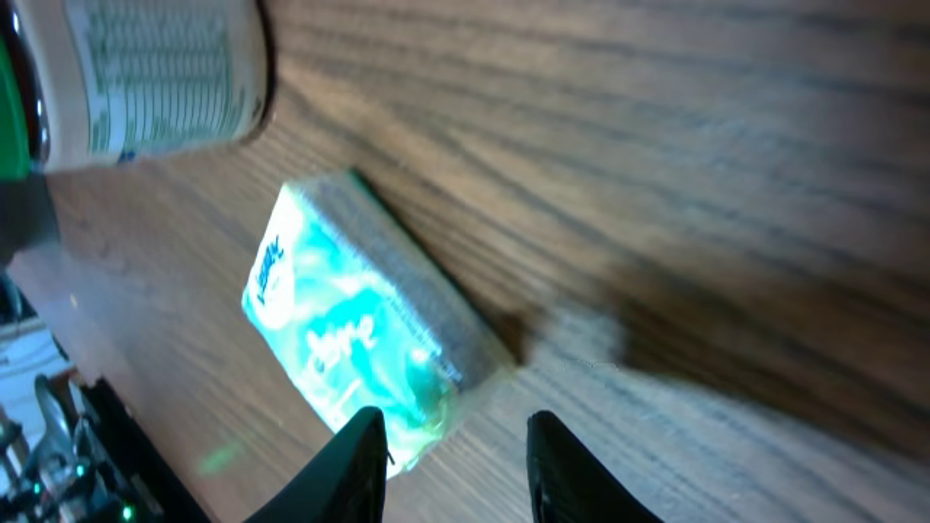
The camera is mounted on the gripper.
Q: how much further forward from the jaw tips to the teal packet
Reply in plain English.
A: Around 25 mm to go.
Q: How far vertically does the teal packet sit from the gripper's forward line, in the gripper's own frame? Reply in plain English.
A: Estimate: 4 mm up.
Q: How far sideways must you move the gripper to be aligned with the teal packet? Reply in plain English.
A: Should be 19 mm to the left.
